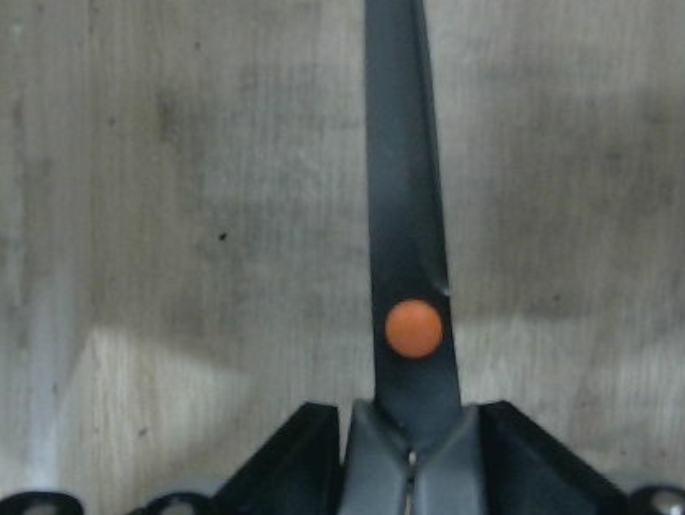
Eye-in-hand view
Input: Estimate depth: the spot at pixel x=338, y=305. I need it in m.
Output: 0.163 metres
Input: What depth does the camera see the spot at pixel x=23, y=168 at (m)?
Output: 0.131 metres
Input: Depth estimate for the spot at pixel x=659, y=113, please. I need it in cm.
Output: 15.7 centimetres
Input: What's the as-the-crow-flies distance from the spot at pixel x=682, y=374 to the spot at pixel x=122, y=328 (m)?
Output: 0.122 metres
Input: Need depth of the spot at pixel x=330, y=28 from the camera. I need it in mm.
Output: 154 millimetres
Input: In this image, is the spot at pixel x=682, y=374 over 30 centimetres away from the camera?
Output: no
